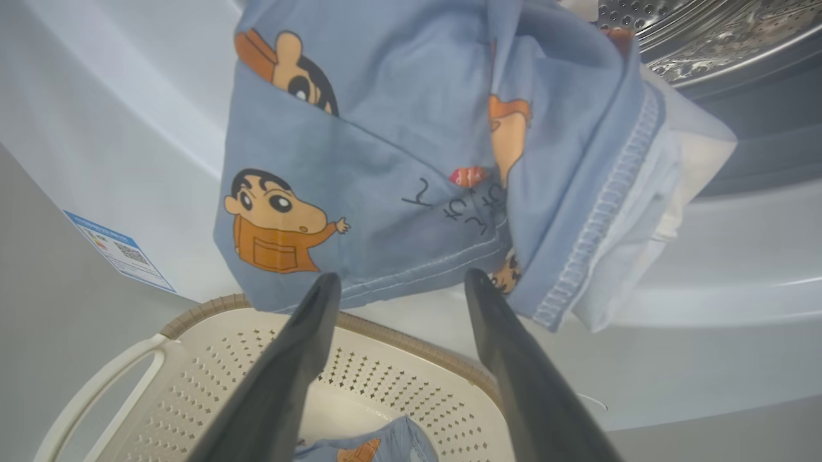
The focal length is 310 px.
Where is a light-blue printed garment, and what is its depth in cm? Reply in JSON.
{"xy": [446, 120], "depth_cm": 9.5}
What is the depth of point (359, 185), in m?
0.11
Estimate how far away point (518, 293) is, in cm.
9.6
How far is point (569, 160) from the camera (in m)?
0.08
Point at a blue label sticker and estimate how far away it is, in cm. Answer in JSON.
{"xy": [118, 248], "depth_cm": 27.6}
